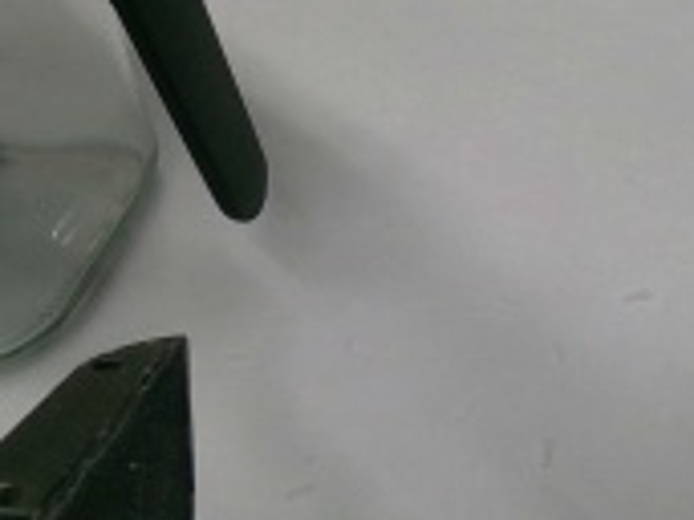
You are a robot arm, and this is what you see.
Judging from the image, how far is the black lid clasp seen at x=176, y=22 from point x=391, y=22 in cm?
~10.7 centimeters
Between point x=379, y=420 and point x=505, y=444, how far is it in cm?
~2.1 centimeters
What's the distance to the black lid clasp seen at x=176, y=22 from the camera position in cm?
~13.3 centimeters
Tell me how far into the scene point x=505, y=444 sits, measured from the camera. (Unit: cm)
~13.7 centimeters
Estimate the extra distance from the camera to point x=148, y=164 compared with point x=614, y=327. (Unit: cm)
~4.7 centimeters
What is the distance between point x=614, y=327 and point x=452, y=473, measured point to point in cm?
~4.0 centimeters
